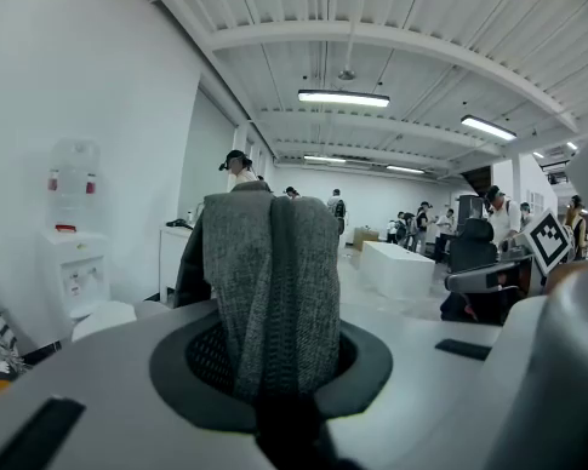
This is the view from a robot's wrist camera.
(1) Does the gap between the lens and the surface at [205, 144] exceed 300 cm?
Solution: nope
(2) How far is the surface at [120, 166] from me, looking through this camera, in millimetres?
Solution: 868 mm
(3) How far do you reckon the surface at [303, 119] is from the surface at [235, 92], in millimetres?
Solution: 1379 mm
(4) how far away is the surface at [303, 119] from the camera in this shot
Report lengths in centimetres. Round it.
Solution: 297 cm
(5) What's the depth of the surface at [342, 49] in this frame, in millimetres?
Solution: 1363 mm
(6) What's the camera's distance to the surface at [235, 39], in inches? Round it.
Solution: 42 in
